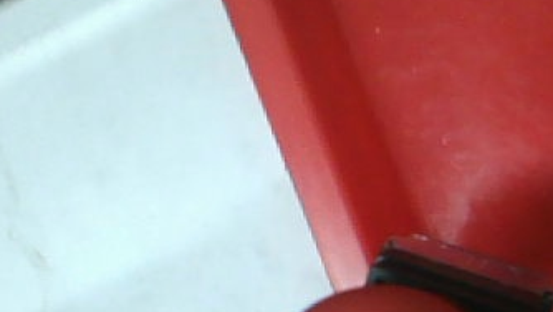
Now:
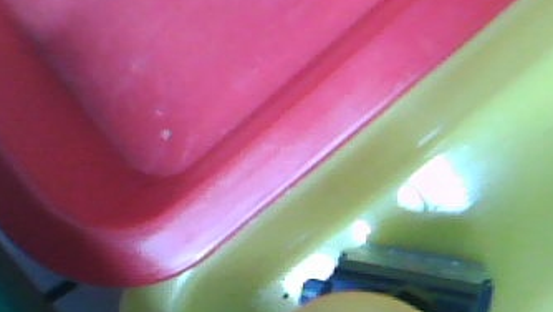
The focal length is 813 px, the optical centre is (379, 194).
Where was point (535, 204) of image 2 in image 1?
out of view
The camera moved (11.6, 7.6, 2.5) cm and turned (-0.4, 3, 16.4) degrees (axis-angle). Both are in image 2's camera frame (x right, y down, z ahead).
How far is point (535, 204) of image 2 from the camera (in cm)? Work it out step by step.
In image 1: out of view, so can't triangulate
Depth ≈ 20.3 cm
